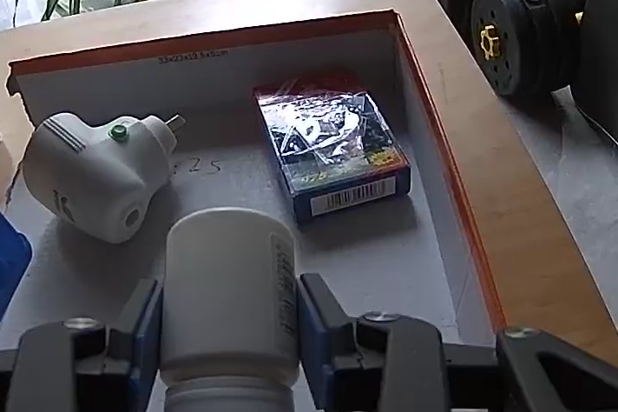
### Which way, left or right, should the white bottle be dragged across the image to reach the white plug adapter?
left

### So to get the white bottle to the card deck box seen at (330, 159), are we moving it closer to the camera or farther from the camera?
farther

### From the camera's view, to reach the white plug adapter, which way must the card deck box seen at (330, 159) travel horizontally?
left

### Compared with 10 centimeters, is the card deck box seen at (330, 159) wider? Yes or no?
no

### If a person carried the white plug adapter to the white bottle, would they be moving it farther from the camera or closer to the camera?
closer

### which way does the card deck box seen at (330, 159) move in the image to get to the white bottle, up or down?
down

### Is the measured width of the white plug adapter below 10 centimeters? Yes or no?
yes

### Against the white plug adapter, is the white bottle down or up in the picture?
down

